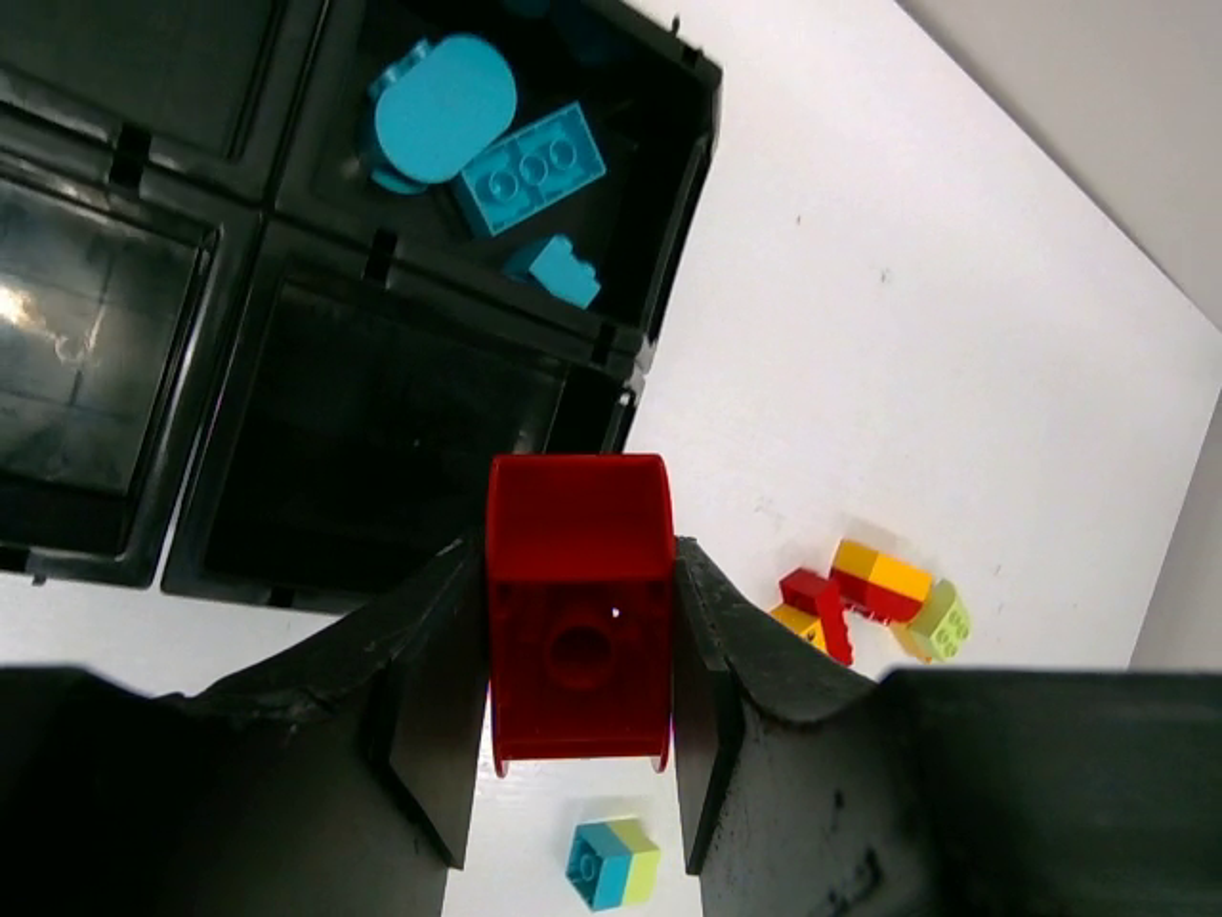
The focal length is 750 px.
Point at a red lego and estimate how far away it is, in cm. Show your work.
Position in the image: (579, 549)
Edges: (577, 456), (588, 756)
Size in the image = √((588 − 577)² + (756 − 456)²) = 300 px
Real size ≈ 5.5 cm
Depth = focal length × real size ÷ size in the image = 750 × 5.5 ÷ 300 = 13.8 cm
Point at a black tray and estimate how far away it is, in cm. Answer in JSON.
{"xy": [121, 277], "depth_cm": 26.9}
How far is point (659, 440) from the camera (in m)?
0.409
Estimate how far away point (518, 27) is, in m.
0.291
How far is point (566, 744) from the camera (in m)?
0.135
